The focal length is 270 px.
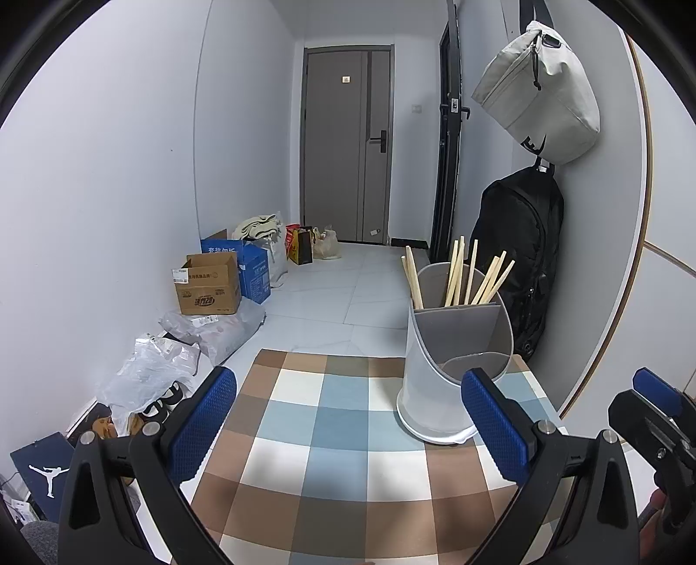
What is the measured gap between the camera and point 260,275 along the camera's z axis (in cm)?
137.1

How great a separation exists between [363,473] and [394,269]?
1813mm

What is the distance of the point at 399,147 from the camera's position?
211.4 centimetres

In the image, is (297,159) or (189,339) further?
(297,159)

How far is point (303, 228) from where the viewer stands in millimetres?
1955

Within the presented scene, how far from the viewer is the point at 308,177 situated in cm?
237.6

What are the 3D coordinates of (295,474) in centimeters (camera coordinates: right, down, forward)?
(-5.4, 18.1, 22.7)

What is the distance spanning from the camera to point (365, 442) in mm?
270

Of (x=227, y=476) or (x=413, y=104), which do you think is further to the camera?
(x=413, y=104)

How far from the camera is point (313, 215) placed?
254.8cm

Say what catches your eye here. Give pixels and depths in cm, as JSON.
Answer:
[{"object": "checkered tabletop", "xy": [331, 470], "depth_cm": 23.5}]

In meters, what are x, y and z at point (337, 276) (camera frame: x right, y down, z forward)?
(-0.066, -0.140, 1.815)

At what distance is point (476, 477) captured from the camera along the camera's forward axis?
0.214 meters

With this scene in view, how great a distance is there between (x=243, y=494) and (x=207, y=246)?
125.7cm

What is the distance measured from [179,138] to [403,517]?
4.580 feet

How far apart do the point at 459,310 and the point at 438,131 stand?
238.3 centimetres

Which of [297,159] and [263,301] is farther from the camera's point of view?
[297,159]

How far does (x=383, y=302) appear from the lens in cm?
148.8
